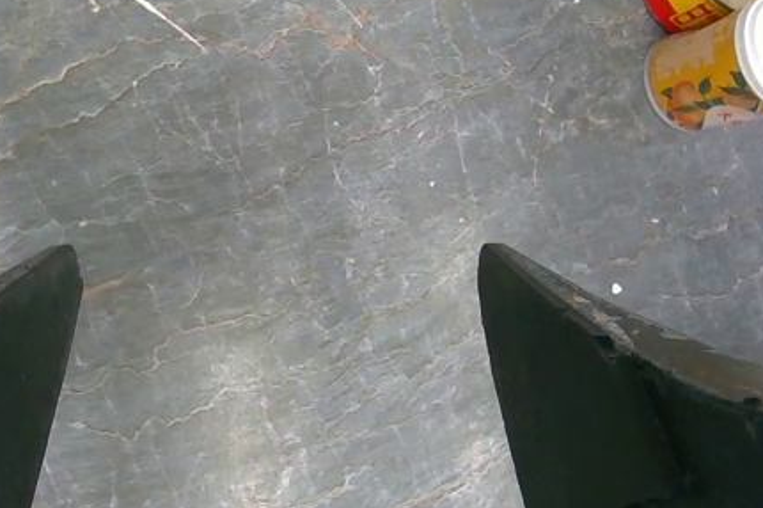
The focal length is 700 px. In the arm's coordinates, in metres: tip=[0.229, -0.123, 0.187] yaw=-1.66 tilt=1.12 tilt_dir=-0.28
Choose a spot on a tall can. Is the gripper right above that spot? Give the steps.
Tall can: pixel (758, 61)
Spot straight below the gripper: (139, 292)
Offset right in the image ~ 0.319 m
Offset up in the image ~ 0.121 m
Image right, in the arm's axes = (cos(yaw), sin(yaw)) = (cos(-1.66), sin(-1.66)) = (-0.089, -0.996)
Image up, in the arm's axes = (-sin(yaw), cos(yaw)) = (0.996, -0.089)
Move = offset right * image right + offset up * image up = 0.319 * (-0.089, -0.996) + 0.121 * (0.996, -0.089) = (0.092, -0.328) m
Target = tip + move = (0.229, -0.123) + (0.092, -0.328) = (0.321, -0.451) m
Length of the move = sqrt(0.092**2 + (-0.328)**2) = 0.341 m
Lined up (within 0.02 m)? 0.341 >= 0.02, so no
